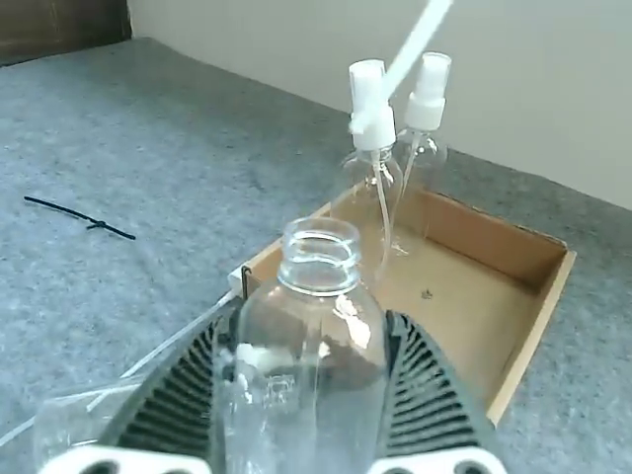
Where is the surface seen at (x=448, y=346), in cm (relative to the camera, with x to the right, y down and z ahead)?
(7.5, 6.7, 27.4)

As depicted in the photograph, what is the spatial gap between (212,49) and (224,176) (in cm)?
29.7

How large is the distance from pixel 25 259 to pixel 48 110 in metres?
0.25

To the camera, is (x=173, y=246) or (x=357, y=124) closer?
(x=357, y=124)

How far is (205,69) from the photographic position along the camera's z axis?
1.992 feet

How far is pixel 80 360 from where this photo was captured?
248mm

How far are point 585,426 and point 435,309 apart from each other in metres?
0.10

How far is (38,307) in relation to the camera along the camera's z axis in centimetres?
27.5

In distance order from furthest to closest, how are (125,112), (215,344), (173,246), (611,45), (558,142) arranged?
1. (125,112)
2. (558,142)
3. (611,45)
4. (173,246)
5. (215,344)

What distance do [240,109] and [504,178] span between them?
30.2 cm

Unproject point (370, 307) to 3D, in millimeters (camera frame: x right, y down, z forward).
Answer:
(11, 18, 114)

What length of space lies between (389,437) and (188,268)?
9.99 inches

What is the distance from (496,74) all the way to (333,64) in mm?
186

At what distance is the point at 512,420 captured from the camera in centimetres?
24.0

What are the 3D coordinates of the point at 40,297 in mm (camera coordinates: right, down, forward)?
(-180, 38, 281)

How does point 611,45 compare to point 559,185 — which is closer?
point 611,45

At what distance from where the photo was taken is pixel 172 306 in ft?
0.93

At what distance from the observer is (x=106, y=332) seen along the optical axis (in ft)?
0.87

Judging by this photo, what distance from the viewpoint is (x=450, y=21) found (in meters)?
0.42

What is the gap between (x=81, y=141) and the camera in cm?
43.6

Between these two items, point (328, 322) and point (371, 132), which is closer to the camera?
point (328, 322)

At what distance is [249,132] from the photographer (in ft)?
1.57

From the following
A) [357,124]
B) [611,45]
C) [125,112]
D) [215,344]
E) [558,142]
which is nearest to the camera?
[215,344]
